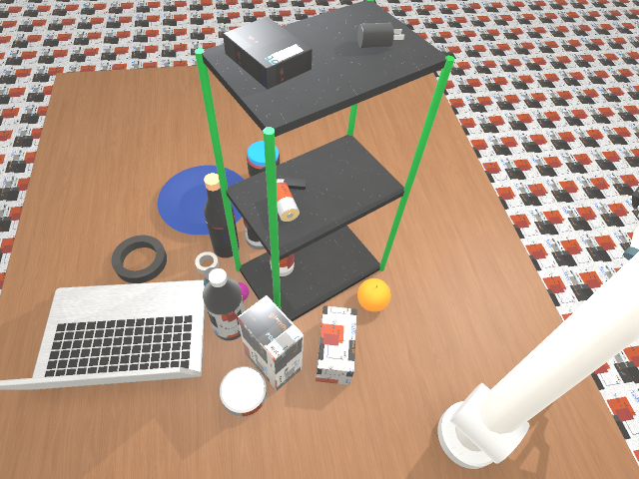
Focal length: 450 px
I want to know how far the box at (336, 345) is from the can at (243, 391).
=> 190 mm
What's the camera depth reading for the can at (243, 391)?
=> 817 mm
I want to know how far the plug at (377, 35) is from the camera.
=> 572 mm
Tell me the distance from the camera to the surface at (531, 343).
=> 940 mm
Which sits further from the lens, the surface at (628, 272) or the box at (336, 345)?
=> the box at (336, 345)
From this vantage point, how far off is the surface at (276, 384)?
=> 822 mm
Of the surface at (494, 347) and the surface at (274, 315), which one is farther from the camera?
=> the surface at (494, 347)
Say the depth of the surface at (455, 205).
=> 1148 mm
